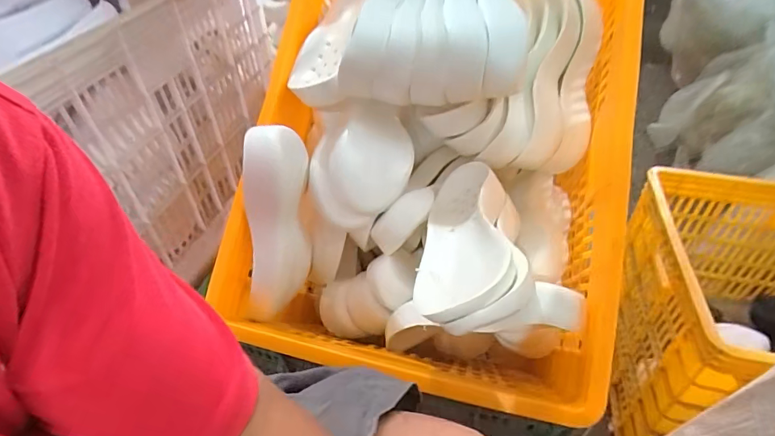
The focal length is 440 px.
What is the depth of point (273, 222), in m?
0.567
